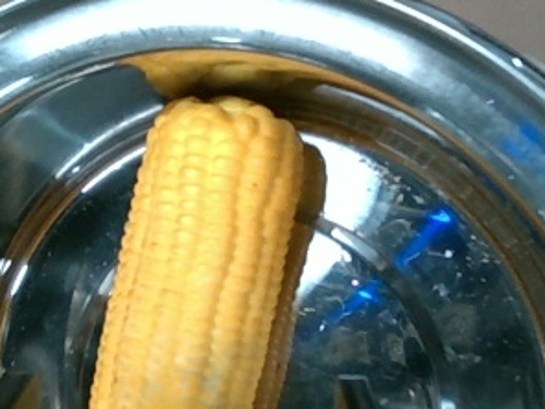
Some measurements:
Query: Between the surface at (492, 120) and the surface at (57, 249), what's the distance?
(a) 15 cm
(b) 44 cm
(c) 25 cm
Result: (a)
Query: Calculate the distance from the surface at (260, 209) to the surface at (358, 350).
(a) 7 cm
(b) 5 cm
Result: (a)
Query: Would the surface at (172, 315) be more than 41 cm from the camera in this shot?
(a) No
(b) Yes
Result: (a)
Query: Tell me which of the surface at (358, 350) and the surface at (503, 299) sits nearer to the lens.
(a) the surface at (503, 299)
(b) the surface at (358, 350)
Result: (a)
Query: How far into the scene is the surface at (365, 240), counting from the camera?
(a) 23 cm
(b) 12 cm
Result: (a)
